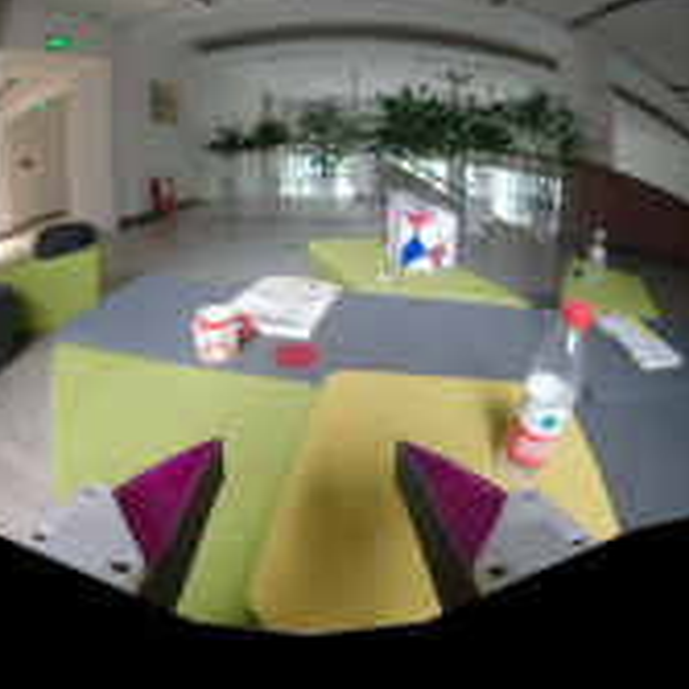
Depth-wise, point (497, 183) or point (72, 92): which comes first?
Of the two, point (497, 183) and point (72, 92), the one nearest the camera is point (72, 92).
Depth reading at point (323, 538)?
The estimated depth of point (323, 538) from the camera is 0.35 metres.
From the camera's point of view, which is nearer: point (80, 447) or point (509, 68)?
Between point (80, 447) and point (509, 68), the one closer to the camera is point (80, 447).
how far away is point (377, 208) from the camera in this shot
Point (377, 208) sits 5.42 metres from the camera.
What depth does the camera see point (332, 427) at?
Point (332, 427) sits 0.51 metres from the camera.
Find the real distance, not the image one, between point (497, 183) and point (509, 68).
The distance separating point (497, 183) and point (509, 68) is roughly 2.25 metres.
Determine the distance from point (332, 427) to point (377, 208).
A straight line from point (332, 427) to point (377, 208) would be 5.44 metres long.
